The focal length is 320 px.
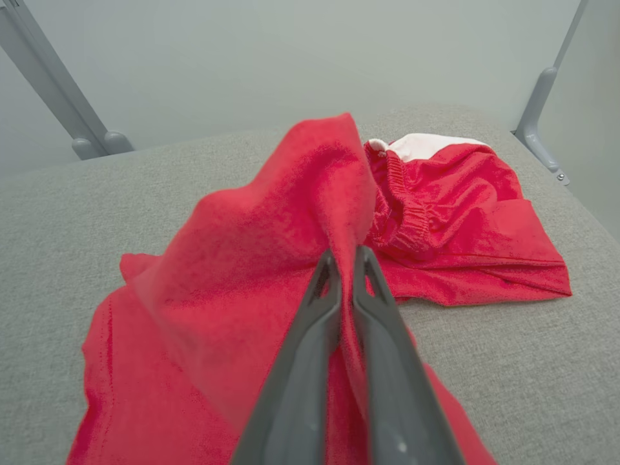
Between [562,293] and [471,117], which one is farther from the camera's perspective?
[471,117]

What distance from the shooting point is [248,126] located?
0.680 m

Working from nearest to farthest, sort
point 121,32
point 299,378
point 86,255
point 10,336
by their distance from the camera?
1. point 299,378
2. point 10,336
3. point 86,255
4. point 121,32

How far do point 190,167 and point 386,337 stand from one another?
31.8 cm

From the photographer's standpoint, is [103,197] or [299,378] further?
[103,197]

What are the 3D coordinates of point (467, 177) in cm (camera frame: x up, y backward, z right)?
(4.4, -24.9, 12.8)

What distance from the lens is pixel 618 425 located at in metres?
0.165

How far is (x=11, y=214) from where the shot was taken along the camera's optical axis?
0.323 meters

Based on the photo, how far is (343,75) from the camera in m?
0.623

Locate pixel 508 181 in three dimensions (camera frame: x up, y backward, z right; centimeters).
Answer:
(4.3, -25.7, 16.9)

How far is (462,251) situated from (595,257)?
0.419 ft

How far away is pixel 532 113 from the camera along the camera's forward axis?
28.91 inches

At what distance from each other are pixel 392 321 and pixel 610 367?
0.712 ft

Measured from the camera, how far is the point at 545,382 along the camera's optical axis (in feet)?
0.603

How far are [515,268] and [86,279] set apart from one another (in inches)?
12.56

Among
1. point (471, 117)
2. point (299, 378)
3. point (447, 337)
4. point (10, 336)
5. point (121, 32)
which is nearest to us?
point (299, 378)

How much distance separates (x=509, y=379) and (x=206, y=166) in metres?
0.319

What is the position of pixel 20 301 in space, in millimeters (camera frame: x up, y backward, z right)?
(-53, -251, -218)

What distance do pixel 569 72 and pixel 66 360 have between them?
0.984m

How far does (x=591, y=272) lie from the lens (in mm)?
227

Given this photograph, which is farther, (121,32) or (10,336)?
(121,32)

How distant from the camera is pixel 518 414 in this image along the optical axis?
176 mm

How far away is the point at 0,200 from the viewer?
1.119ft
